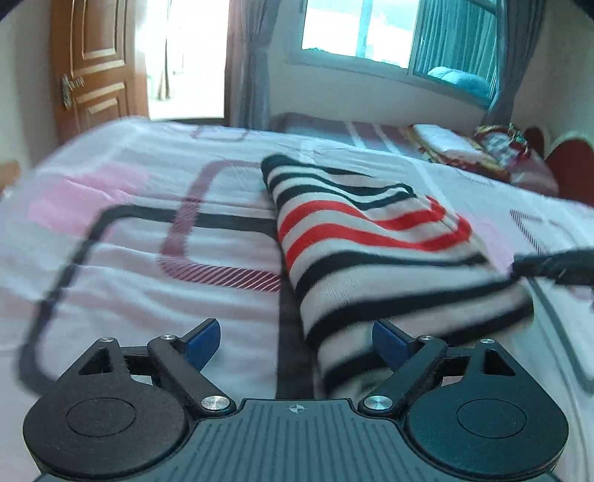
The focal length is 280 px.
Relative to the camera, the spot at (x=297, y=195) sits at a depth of 25.7 cm.
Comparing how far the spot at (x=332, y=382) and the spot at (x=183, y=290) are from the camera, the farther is the spot at (x=183, y=290).
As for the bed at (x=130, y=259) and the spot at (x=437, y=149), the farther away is the spot at (x=437, y=149).
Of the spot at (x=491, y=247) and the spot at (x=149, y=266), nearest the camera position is the spot at (x=149, y=266).
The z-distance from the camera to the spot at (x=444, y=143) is 127.8 cm.
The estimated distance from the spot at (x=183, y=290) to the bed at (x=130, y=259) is 6.5 cm.
